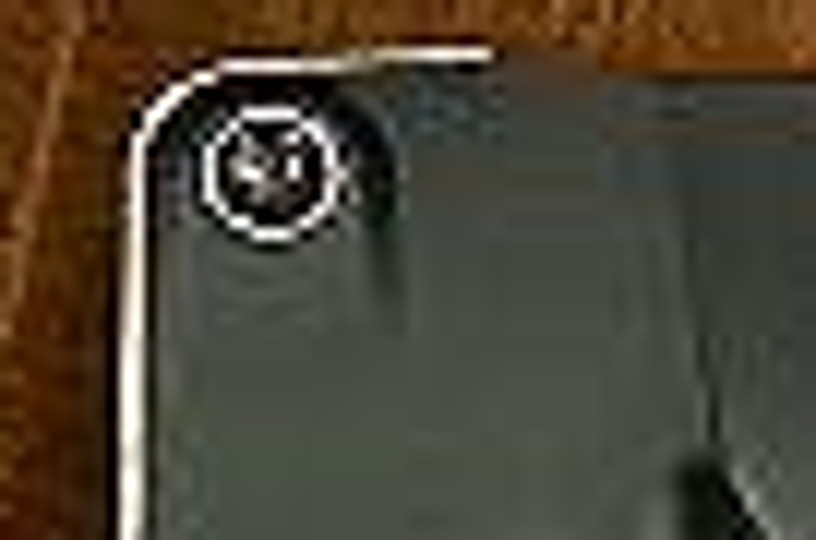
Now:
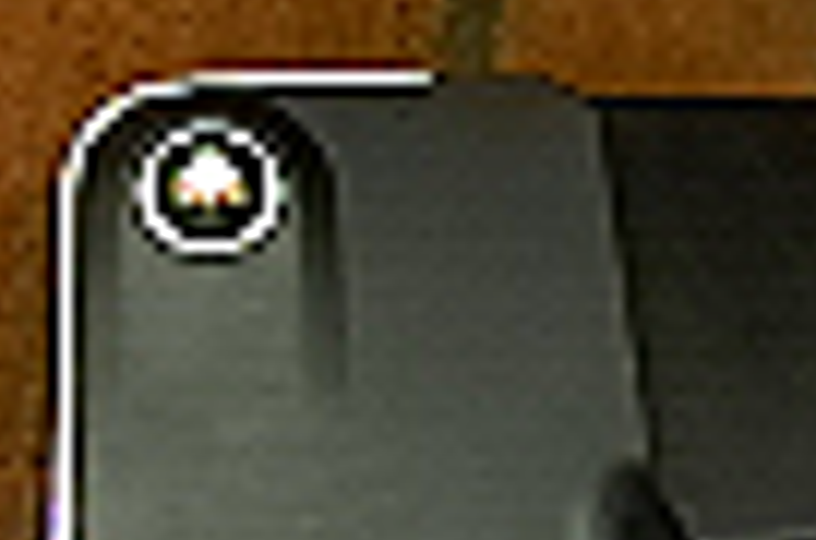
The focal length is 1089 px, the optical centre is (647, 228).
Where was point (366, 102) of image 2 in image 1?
[424, 82]
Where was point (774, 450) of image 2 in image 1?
out of view
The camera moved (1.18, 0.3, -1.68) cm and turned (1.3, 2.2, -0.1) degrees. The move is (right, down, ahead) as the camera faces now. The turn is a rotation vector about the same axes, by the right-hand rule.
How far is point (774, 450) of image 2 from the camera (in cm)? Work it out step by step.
In image 1: out of view, so can't triangulate
Depth ≈ 51.6 cm
